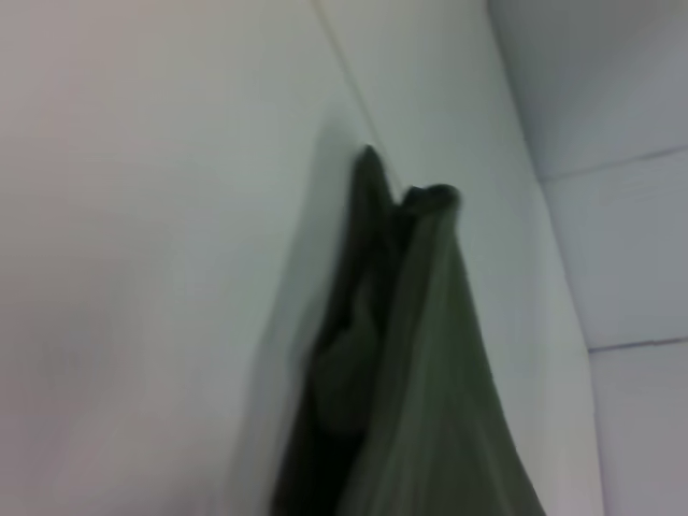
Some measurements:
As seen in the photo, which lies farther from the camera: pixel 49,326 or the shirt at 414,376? That would be the shirt at 414,376.
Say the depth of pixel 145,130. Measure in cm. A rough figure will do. It's 19 centimeters away.
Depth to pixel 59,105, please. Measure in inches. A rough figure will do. Maybe 6 inches.
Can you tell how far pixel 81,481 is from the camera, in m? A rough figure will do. Around 0.14 meters.
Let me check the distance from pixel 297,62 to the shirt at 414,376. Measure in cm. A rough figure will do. About 15 centimeters, straight-line.
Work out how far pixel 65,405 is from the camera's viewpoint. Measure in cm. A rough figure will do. Around 14 centimeters.
